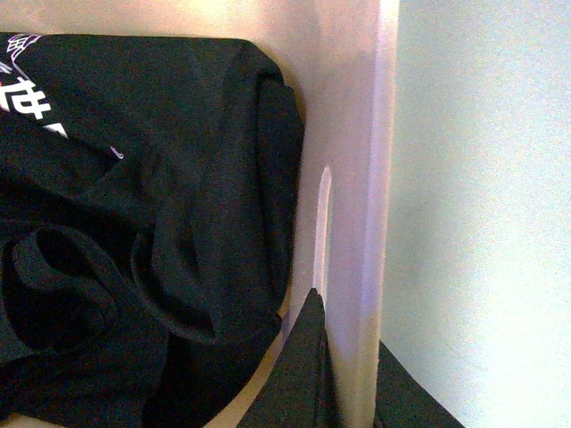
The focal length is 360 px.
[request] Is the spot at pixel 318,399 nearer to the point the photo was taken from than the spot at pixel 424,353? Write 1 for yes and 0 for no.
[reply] 1
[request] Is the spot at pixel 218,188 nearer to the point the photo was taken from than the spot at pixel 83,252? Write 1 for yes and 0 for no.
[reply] 1
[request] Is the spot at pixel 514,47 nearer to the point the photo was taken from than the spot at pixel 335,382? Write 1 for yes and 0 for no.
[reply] 0
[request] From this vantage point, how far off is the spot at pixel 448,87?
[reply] Approx. 28.5 cm
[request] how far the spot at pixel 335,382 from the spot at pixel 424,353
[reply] Approx. 24.5 cm
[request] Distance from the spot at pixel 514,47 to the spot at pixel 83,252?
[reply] Approx. 35.4 cm
